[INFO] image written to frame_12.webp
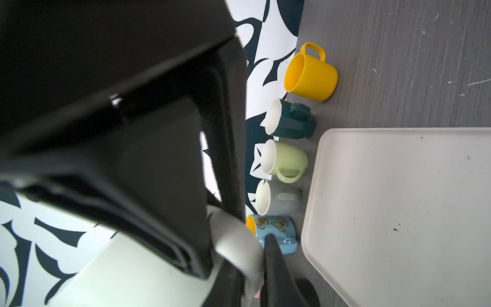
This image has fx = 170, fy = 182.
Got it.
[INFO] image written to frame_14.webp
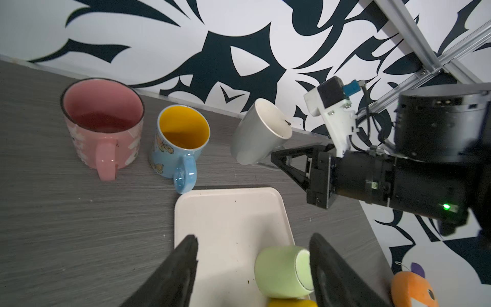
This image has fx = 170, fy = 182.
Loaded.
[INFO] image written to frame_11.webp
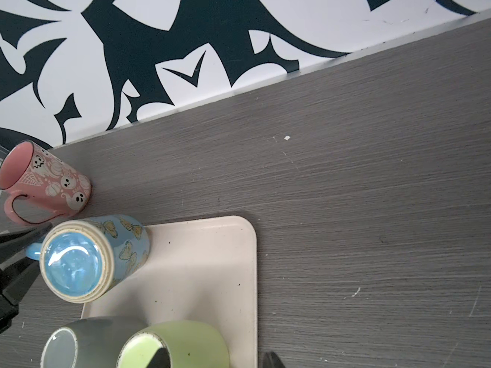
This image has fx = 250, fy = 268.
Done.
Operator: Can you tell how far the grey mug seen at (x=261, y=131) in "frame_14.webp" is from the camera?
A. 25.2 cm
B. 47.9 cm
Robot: A.
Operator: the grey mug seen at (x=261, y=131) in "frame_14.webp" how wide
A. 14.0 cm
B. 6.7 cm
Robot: B.
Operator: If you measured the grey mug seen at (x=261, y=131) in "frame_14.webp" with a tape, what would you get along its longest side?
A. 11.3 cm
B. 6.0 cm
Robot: A.
